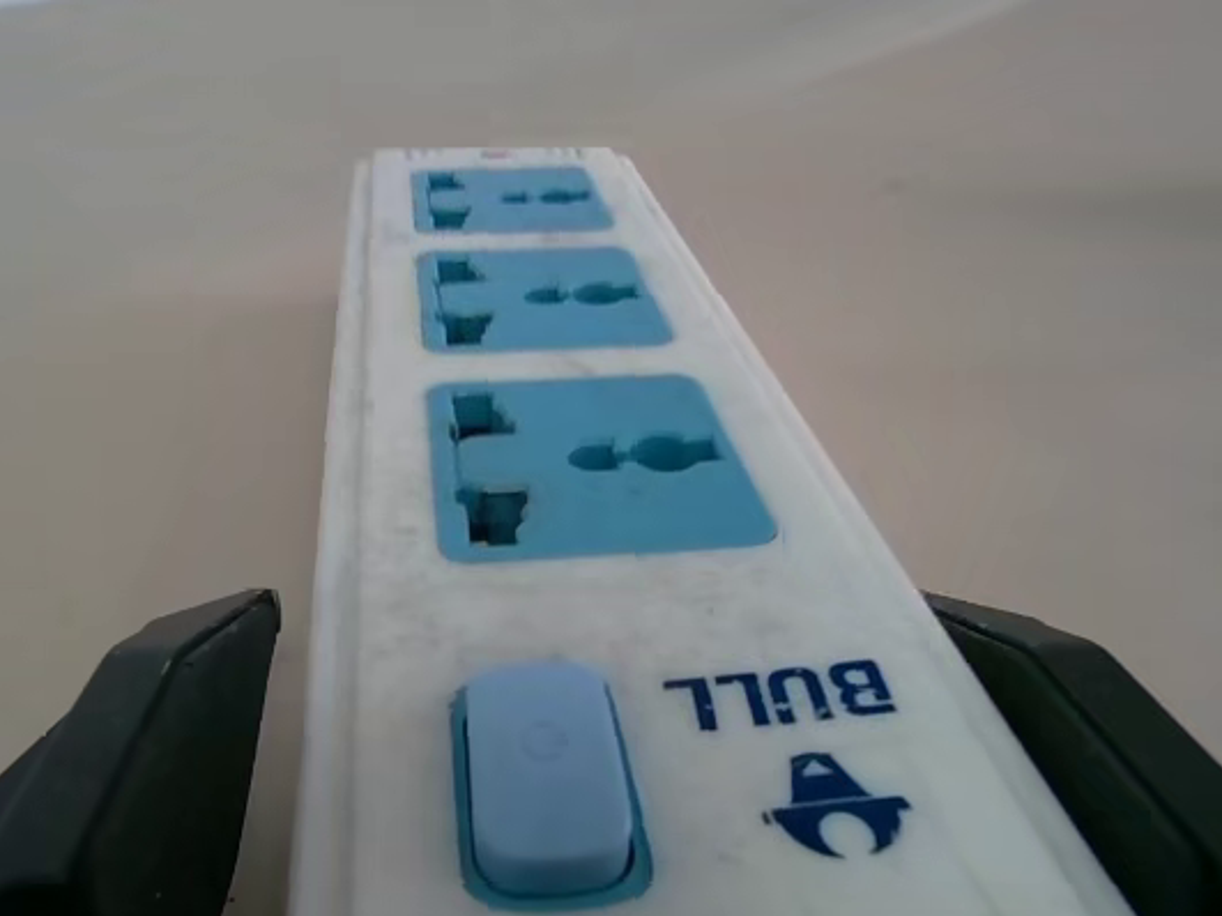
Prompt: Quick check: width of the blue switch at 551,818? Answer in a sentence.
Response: The true width of the blue switch at 551,818 is 1.2 cm.

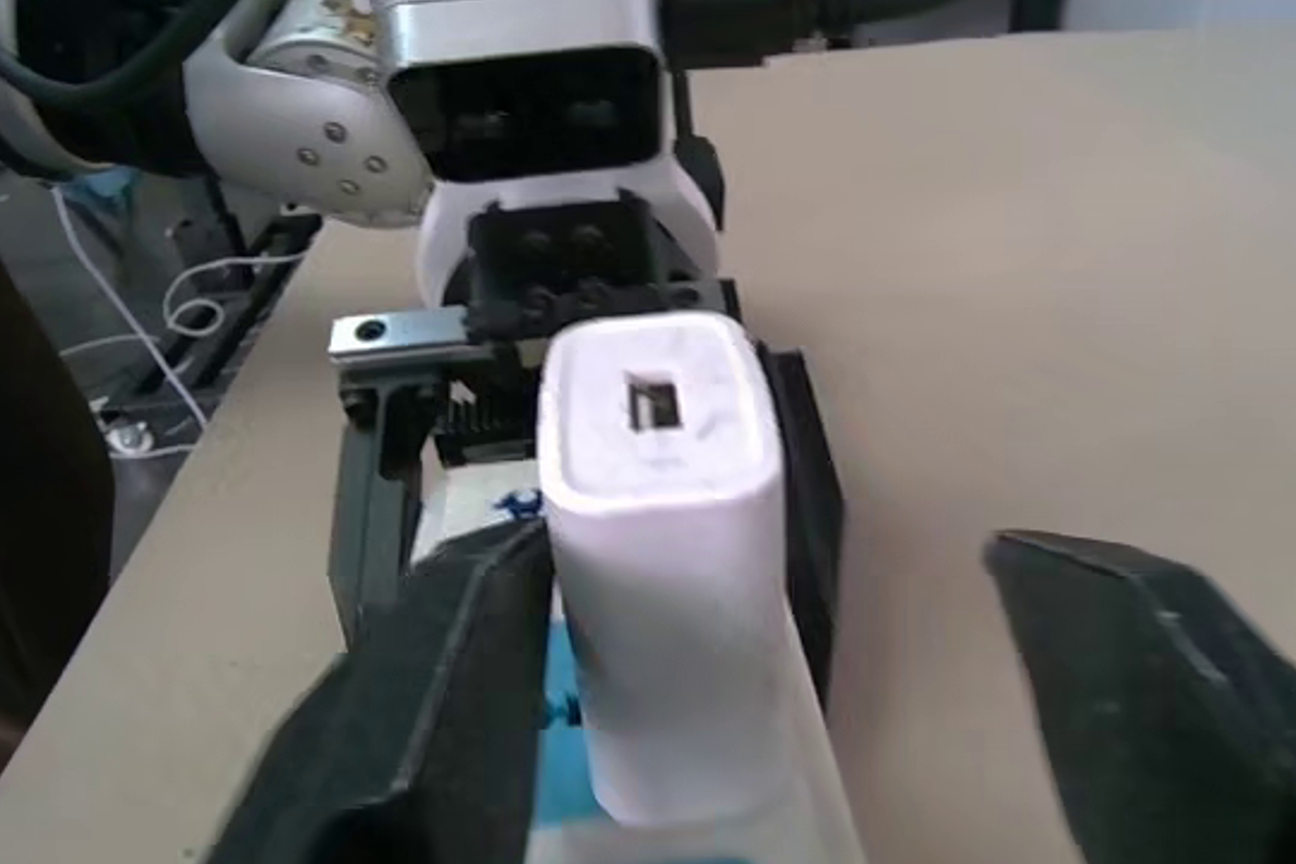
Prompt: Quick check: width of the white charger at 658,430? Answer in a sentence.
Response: The true width of the white charger at 658,430 is 2.3 cm.

